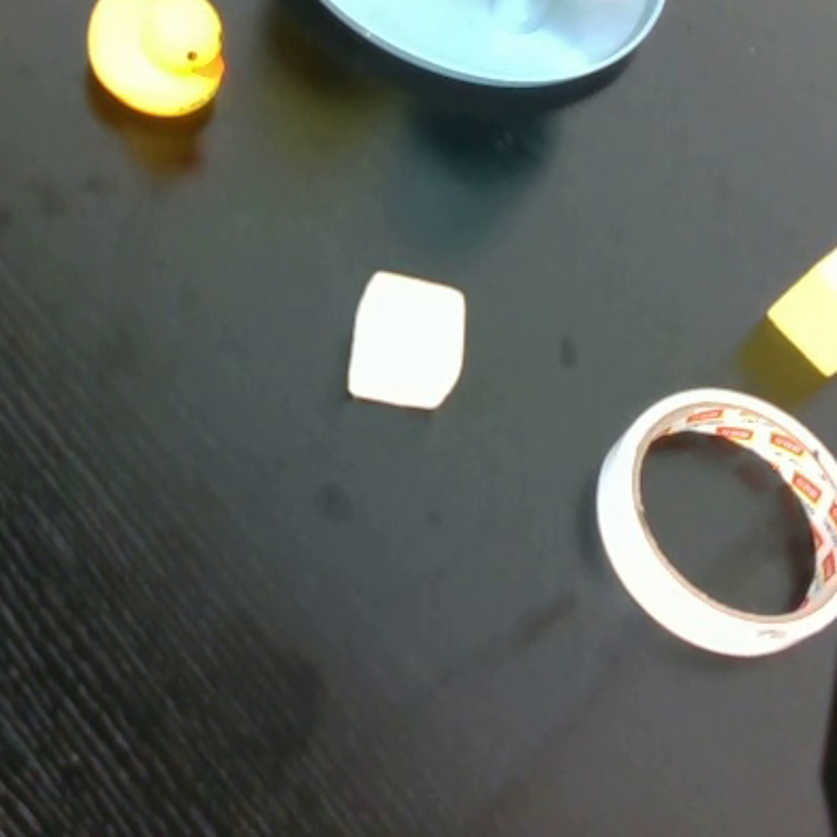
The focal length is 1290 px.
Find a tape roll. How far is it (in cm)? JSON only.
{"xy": [741, 419], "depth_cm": 47.9}
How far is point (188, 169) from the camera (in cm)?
49.0
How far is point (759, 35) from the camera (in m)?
0.63
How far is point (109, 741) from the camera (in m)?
0.38
